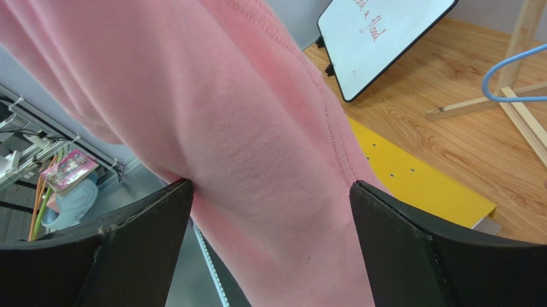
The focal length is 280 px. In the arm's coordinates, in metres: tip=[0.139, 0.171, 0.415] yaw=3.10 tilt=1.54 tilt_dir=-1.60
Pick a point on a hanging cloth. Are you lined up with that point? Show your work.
Hanging cloth: at (257, 153)
Going straight down, the gripper lands at: (268, 184)
Offset right in the image ≈ 0.005 m (measured parallel to the ground, though from here the point appears left of the landing spot)
Offset up in the image ≈ -0.002 m
Image right, in the arm's axes = (cos(yaw), sin(yaw)) = (cos(3.10), sin(3.10)) = (-0.999, 0.042)
Image up, in the arm's axes = (-sin(yaw), cos(yaw)) = (-0.042, -0.999)
Move = offset right × image right + offset up × image up = 0.005 × (-0.999, 0.042) + (-0.002) × (-0.042, -0.999) = (-0.005, 0.002) m
New position = tip + move = (0.139, 0.171) + (-0.005, 0.002) = (0.134, 0.173) m
Length of the move = √((-0.005)² + 0.002²) = 0.005 m
Lined up (within 0.02 m)? 0.005 < 0.02, so yes
